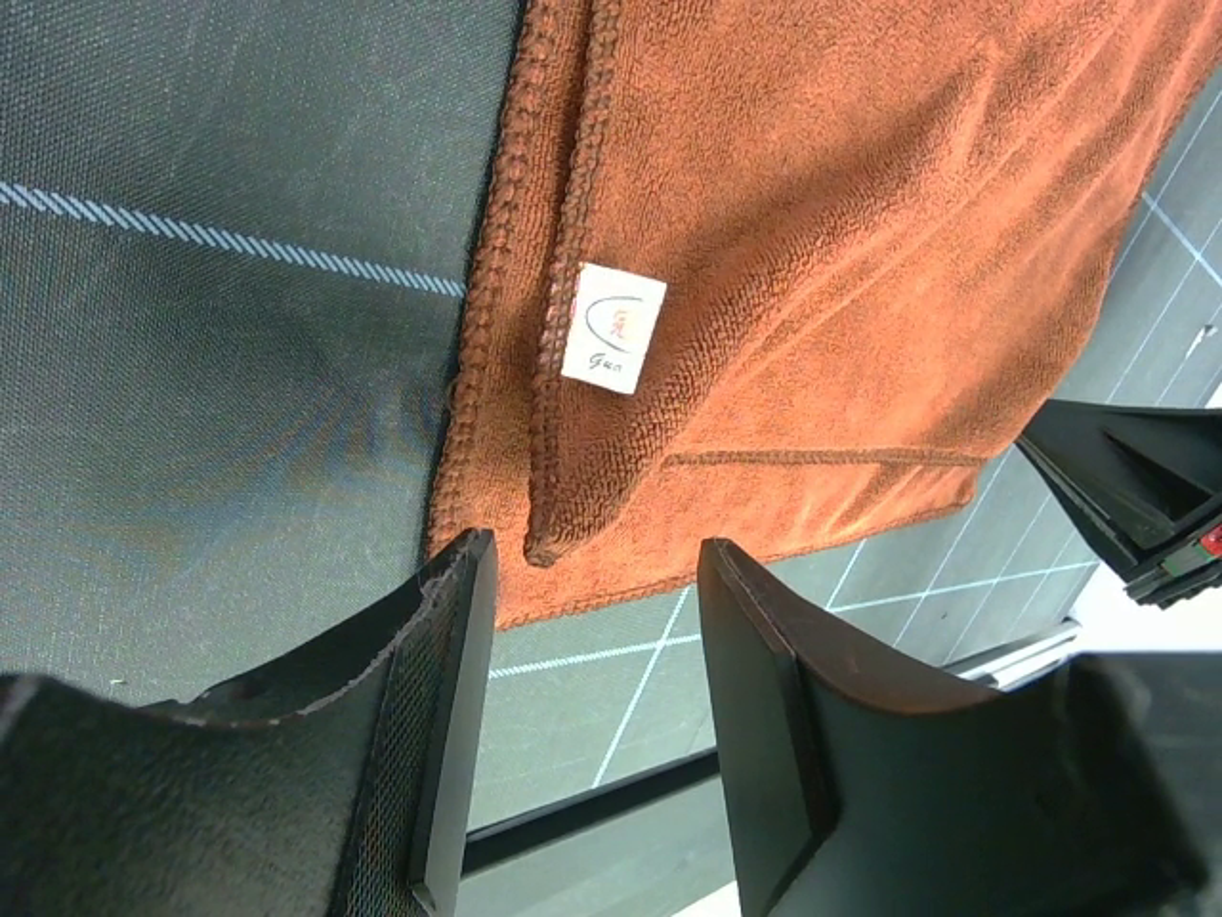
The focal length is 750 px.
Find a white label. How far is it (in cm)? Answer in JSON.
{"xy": [621, 329], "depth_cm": 15.6}
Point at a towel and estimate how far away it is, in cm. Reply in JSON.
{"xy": [821, 249], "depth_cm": 17.4}
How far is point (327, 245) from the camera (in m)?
0.132
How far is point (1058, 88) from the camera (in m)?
0.212
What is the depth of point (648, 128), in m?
0.151
